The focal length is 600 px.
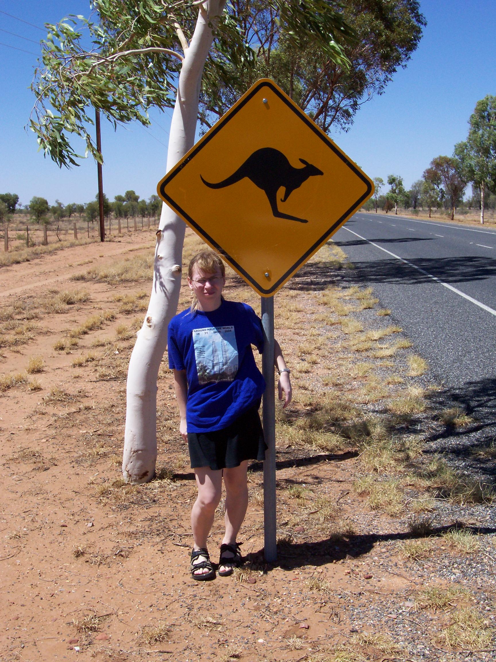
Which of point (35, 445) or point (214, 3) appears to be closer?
point (214, 3)

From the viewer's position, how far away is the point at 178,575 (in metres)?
3.19

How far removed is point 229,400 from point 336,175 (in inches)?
47.2

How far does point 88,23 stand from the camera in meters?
4.93

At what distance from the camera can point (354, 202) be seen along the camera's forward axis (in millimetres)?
2861

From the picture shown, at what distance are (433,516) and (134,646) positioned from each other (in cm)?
188

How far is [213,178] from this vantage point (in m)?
2.84

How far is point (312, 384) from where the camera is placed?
6.76m

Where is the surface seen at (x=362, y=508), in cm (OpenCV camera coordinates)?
(72, 112, 378)

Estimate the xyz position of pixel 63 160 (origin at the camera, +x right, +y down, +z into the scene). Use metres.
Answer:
(-1.44, -1.32, 4.66)

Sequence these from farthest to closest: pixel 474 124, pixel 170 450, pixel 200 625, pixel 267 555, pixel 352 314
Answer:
1. pixel 474 124
2. pixel 352 314
3. pixel 170 450
4. pixel 267 555
5. pixel 200 625

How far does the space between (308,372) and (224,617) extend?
4683 millimetres

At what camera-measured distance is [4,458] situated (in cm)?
495

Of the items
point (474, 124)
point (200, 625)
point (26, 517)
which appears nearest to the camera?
point (200, 625)

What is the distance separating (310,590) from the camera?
2.91 m

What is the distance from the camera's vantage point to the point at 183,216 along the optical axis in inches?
113

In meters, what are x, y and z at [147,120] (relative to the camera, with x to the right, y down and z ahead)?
(-0.81, -1.69, 4.83)

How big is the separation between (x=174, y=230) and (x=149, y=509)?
1.94m

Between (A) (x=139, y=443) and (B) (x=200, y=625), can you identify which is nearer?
(B) (x=200, y=625)

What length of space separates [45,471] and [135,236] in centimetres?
4251

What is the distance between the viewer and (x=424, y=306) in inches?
440

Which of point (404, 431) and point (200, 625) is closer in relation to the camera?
point (200, 625)

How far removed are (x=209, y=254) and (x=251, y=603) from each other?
1695mm
